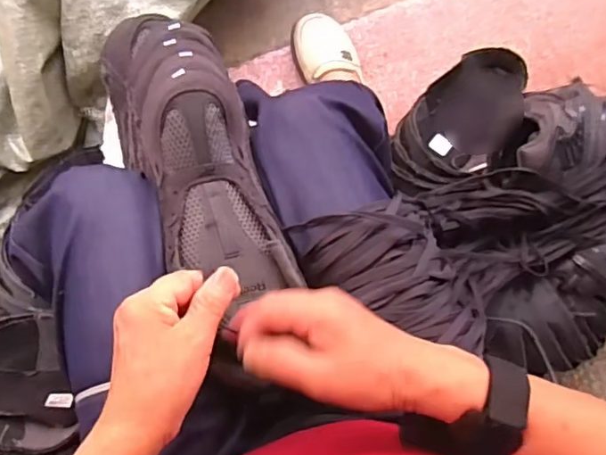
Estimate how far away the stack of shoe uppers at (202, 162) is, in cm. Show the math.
Opposite edges: (141, 15), (243, 304)
Actual size ≈ 24.5 cm
Size in the image = sqrt((243 - 141)^2 + (304 - 15)^2) = 306 px
Focal length ≈ 560 px
Depth = focal length * actual size / size in the image = 560 * 24.5 / 306 = 44.8 cm
